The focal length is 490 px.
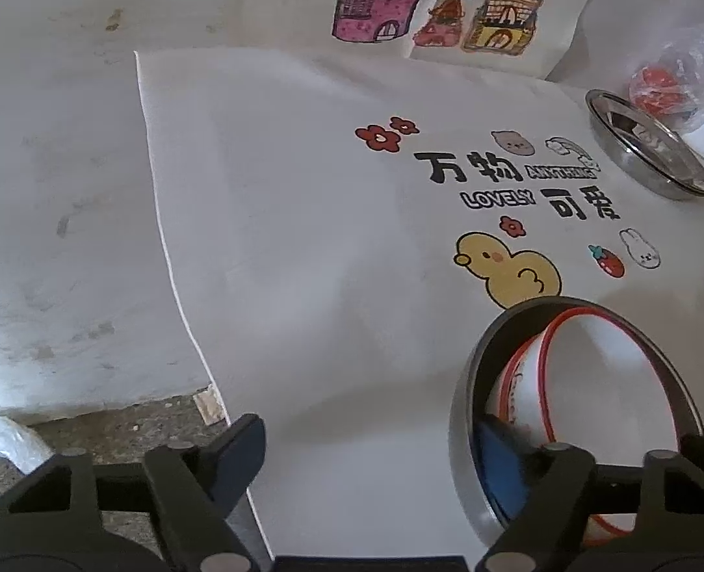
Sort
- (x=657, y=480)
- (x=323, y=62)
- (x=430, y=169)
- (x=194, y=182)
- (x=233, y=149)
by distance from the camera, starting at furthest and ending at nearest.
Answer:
(x=323, y=62) > (x=430, y=169) > (x=233, y=149) > (x=194, y=182) > (x=657, y=480)

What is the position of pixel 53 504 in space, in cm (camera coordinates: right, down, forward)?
(-5.8, 4.1, 7.4)

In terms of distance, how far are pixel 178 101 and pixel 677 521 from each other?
13.20 inches

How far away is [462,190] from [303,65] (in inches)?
6.57

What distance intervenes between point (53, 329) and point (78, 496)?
58.2 centimetres

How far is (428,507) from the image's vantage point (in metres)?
0.179

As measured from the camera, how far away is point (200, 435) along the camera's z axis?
80.0 cm

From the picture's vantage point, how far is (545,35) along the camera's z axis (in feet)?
1.479

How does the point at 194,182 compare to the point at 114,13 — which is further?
the point at 114,13

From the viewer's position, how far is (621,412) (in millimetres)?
164

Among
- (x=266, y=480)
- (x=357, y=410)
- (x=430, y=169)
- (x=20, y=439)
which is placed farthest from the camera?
(x=20, y=439)

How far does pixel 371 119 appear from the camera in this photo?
33.8 cm

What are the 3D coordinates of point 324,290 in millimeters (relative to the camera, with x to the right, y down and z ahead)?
(-13, 2, 232)

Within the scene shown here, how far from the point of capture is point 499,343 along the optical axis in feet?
0.528

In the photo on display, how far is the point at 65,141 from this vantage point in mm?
360

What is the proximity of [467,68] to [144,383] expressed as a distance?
66.1cm

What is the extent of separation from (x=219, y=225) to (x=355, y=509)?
0.153 metres

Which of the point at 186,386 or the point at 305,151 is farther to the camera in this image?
the point at 186,386

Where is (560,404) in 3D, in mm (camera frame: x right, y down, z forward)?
(76, 43, 162)

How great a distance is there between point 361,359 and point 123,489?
13.7cm

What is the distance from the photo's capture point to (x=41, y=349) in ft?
1.848

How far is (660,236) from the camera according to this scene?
36.1 cm

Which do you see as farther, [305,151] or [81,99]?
[81,99]
